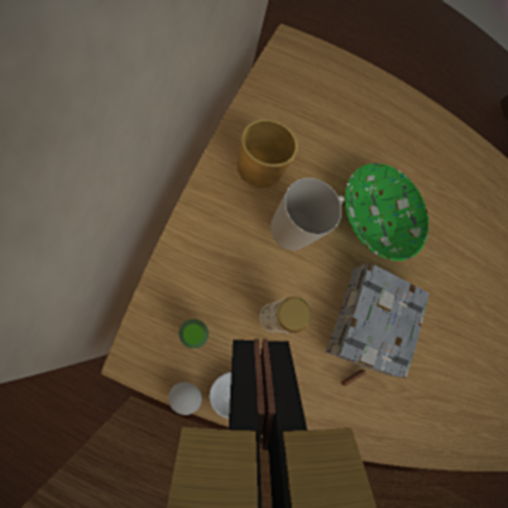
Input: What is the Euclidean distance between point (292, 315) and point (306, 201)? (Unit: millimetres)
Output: 237
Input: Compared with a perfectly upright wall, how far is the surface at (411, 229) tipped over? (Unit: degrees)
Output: 47
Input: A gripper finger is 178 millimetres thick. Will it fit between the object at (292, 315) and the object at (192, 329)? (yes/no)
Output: No.
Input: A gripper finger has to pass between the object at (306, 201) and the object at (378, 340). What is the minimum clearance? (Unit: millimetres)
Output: 105
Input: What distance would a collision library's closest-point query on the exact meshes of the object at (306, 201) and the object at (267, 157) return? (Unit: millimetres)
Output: 47
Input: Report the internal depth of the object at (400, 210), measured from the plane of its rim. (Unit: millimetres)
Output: 54
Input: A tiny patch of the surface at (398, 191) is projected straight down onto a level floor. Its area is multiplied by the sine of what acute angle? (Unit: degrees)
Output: 46
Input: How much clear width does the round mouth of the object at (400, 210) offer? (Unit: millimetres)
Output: 207
